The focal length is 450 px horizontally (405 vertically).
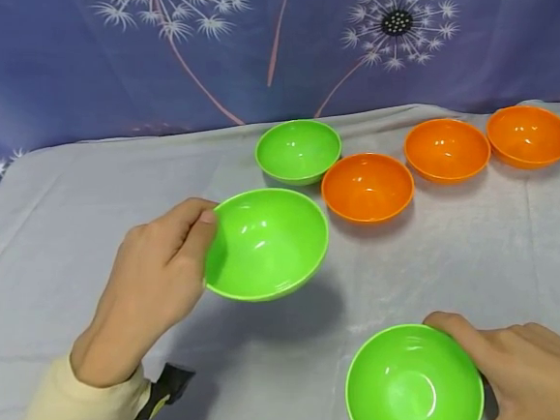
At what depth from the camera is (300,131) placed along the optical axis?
610mm

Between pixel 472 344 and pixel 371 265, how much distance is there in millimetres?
202

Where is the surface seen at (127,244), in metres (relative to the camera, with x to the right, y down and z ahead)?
(-0.114, 0.027, 0.384)

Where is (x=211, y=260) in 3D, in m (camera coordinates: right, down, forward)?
(-0.058, 0.049, 0.431)

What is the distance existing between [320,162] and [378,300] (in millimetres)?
224

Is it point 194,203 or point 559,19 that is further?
point 559,19

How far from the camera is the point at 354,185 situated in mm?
569

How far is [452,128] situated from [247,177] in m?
0.294

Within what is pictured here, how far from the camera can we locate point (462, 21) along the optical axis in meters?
0.508

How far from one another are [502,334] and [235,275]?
0.784ft

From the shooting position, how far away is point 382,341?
15.70 inches

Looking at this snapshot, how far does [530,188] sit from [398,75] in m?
0.254

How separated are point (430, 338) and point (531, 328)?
0.088 metres

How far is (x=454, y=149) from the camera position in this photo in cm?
57.7

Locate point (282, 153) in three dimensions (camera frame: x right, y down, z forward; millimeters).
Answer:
(2, -85, 616)

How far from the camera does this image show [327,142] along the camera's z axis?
61.9 centimetres

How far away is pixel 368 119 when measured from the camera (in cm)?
65.5

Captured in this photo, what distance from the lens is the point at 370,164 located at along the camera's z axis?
0.568m

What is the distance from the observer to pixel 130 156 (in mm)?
710
